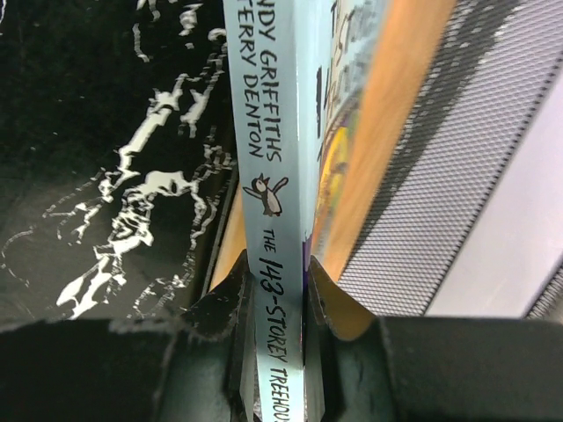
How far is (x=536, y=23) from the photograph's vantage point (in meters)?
0.323

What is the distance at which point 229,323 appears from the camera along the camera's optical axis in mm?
75

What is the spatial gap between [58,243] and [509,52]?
1.357 feet

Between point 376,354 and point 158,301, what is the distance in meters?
0.198

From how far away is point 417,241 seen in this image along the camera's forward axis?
341mm

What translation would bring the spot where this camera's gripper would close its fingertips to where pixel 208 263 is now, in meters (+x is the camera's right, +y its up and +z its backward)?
(-0.048, -0.012, -0.072)

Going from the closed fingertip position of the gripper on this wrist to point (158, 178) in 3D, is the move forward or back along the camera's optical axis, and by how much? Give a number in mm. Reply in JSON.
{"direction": "forward", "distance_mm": 19}

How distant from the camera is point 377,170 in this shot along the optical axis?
11.29 inches

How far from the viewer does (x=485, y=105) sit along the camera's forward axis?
1.129 ft

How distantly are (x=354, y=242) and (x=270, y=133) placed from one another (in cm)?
25.8

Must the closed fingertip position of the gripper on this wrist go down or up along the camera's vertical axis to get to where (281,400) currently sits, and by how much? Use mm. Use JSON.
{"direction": "down", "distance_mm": 54}

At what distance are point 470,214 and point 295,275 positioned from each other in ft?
0.864

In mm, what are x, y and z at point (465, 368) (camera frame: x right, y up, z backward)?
(17, -14, -31)

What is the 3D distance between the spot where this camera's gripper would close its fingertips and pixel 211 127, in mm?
77

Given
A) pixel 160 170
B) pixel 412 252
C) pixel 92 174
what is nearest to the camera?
pixel 92 174

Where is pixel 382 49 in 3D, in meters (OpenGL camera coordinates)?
(0.061, 0.103, -0.213)

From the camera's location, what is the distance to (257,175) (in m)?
0.089

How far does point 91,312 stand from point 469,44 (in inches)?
15.10

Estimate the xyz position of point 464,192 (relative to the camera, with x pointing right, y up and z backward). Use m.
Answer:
(0.170, 0.021, -0.323)

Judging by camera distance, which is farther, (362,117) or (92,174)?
(362,117)

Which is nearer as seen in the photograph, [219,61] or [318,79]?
[318,79]

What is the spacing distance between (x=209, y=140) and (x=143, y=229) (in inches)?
2.23

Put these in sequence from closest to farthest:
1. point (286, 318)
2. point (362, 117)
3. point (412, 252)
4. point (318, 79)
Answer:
point (318, 79) → point (286, 318) → point (362, 117) → point (412, 252)

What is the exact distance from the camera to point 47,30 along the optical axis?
0.113m

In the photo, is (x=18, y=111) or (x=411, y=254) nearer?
(x=18, y=111)

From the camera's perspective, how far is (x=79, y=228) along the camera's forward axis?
0.500 ft

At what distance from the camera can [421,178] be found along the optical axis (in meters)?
0.366
